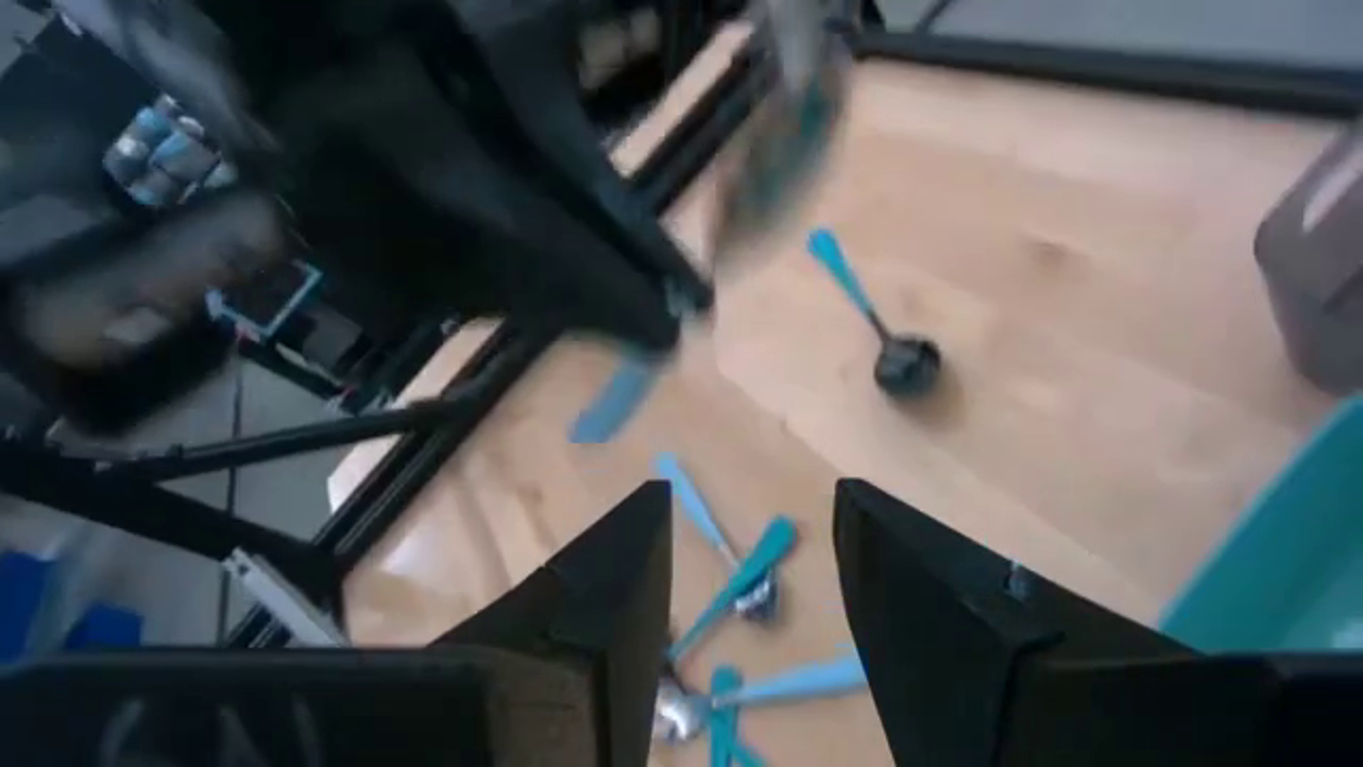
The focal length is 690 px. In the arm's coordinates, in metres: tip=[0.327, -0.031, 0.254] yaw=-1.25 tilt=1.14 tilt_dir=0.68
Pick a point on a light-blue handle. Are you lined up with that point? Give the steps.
Light-blue handle: pixel (774, 546)
Going straight down, the gripper lands at: (1109, 754)
Offset right in the image ≈ -0.142 m
Offset up in the image ≈ 0.127 m
Image right, in the arm's axes = (cos(yaw), sin(yaw)) = (cos(-1.25), sin(-1.25)) = (0.315, -0.949)
Image up, in the arm's axes = (-sin(yaw), cos(yaw)) = (0.949, 0.315)
Move = offset right · image right + offset up · image up = -0.142 · (0.315, -0.949) + 0.127 · (0.949, 0.315) = (0.076, 0.175) m
New position = tip + move = (0.327, -0.031) + (0.076, 0.175) = (0.403, 0.144) m
Distance to move = √(0.076² + 0.175²) = 0.191 m
Lined up (within 0.02 m)? 0.191 ≥ 0.02, so no
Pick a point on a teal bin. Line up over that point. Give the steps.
Teal bin: pixel (1270, 597)
Going straight down, the gripper lands at: (1109, 754)
Offset right in the image ≈ 0.074 m
Offset up in the image ≈ 0.041 m
Image right, in the arm's axes = (cos(yaw), sin(yaw)) = (cos(-1.25), sin(-1.25)) = (0.315, -0.949)
Image up, in the arm's axes = (-sin(yaw), cos(yaw)) = (0.949, 0.315)
Move = offset right · image right + offset up · image up = 0.074 · (0.315, -0.949) + 0.041 · (0.949, 0.315) = (0.062, -0.057) m
New position = tip + move = (0.327, -0.031) + (0.062, -0.057) = (0.389, -0.088) m
Distance to move = √(0.062² + (-0.057)²) = 0.084 m
Lined up before moving (within 0.02 m)? 0.084 ≥ 0.02, so no
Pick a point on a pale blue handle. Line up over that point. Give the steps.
Pale blue handle: pixel (835, 678)
Going straight down, the gripper lands at: (1109, 754)
Offset right in the image ≈ -0.112 m
Offset up in the image ≈ 0.046 m
Image right, in the arm's axes = (cos(yaw), sin(yaw)) = (cos(-1.25), sin(-1.25)) = (0.315, -0.949)
Image up, in the arm's axes = (-sin(yaw), cos(yaw)) = (0.949, 0.315)
Move = offset right · image right + offset up · image up = -0.112 · (0.315, -0.949) + 0.046 · (0.949, 0.315) = (0.008, 0.121) m
New position = tip + move = (0.327, -0.031) + (0.008, 0.121) = (0.335, 0.090) m
Distance to move = √(0.008² + 0.121²) = 0.121 m
Lined up before moving (within 0.02 m)? 0.121 ≥ 0.02, so no
